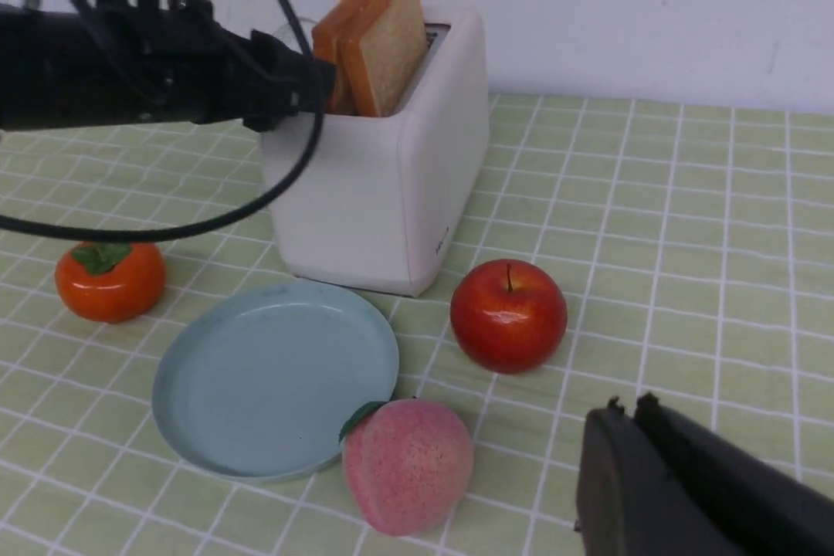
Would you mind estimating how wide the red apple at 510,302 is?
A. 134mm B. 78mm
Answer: B
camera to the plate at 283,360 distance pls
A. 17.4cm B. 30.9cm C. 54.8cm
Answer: C
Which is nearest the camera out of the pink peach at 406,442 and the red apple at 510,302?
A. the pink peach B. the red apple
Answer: A
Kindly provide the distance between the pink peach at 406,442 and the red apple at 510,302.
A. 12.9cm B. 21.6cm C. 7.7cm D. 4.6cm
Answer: A
